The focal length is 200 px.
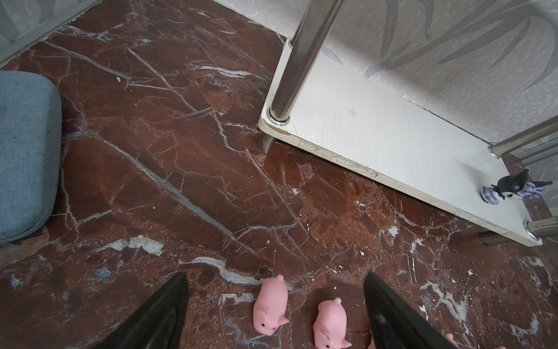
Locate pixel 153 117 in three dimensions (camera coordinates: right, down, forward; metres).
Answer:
(-0.164, -0.069, 0.259)

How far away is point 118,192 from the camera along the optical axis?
0.682ft

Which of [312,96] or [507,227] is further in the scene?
[507,227]

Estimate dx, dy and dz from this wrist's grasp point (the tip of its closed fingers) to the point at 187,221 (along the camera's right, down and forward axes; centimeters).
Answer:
(-10.0, -0.1, 12.4)

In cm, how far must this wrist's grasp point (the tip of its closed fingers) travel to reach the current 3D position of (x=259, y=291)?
13.7

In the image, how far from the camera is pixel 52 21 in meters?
0.270

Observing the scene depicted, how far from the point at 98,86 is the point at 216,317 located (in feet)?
0.974

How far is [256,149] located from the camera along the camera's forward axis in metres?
0.292

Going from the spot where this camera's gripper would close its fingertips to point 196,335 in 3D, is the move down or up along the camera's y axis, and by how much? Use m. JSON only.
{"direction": "down", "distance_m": 0.087}

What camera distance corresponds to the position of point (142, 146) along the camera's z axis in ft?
0.778

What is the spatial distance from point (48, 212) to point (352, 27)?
58.5 centimetres

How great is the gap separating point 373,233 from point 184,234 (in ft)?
0.857

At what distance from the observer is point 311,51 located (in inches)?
6.54

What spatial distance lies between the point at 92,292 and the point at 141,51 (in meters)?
0.304

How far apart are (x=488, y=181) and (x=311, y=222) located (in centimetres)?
34.4

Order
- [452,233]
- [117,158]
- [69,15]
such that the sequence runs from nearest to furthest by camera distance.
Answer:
[117,158] → [69,15] → [452,233]

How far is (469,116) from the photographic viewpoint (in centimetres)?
57.5

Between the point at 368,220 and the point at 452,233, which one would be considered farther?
the point at 452,233

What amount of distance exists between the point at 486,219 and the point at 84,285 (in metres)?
0.503

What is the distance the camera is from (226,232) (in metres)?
0.226

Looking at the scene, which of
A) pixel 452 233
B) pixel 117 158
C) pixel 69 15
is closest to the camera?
pixel 117 158

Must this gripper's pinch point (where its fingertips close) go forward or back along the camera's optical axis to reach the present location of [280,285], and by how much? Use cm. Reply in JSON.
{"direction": "forward", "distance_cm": 10.5}

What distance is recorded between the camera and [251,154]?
284 mm

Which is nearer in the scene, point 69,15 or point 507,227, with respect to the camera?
point 69,15

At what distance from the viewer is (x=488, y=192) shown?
0.309m

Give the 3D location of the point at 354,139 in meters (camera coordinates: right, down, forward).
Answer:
(0.108, -0.045, 0.275)

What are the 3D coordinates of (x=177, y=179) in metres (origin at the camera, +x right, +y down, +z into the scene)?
(-0.120, 0.007, 0.235)
